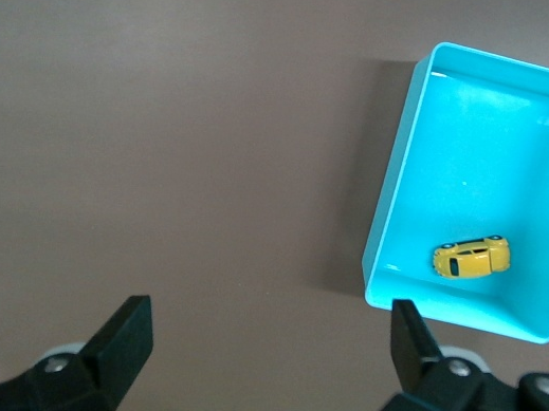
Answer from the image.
For someone behind the camera facing the same way, is the yellow beetle car on their right-hand side?
[1] no
[2] yes
=> [2]
Which half of the frame is the worse place to drop a tool that must not touch the turquoise bin at pixel (x=507, y=144), right or left?
[1] left
[2] right
=> [2]
Would the yellow beetle car have to move leftward in the picture to reach its centre?
[1] yes
[2] no
=> [1]
